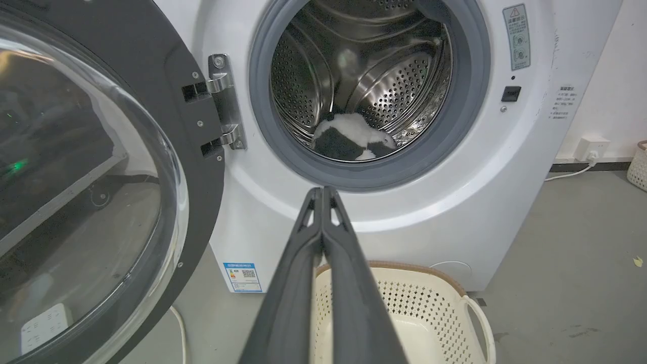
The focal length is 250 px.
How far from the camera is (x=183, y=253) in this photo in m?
0.33

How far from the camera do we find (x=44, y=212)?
221mm

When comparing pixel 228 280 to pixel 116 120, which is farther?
pixel 228 280

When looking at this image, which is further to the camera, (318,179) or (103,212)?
(318,179)

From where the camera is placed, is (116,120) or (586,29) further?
(586,29)

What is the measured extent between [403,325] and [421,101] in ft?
1.87

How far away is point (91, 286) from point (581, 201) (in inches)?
52.06

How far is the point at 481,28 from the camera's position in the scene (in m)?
0.30

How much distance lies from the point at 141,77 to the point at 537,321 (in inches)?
33.11

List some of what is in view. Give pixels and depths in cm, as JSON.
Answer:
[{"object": "panda", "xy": [351, 139], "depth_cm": 58.1}]

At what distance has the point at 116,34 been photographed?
0.22 metres

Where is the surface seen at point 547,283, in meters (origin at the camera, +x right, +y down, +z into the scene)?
(0.579, 0.278, 0.600)

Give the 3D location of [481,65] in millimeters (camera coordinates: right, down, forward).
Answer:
(217, -148, 325)

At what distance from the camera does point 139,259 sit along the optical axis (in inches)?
11.47

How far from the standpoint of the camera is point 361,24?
61.5 cm

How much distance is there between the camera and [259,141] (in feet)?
1.32

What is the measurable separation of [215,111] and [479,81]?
36.4cm

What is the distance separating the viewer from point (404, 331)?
52.1 centimetres
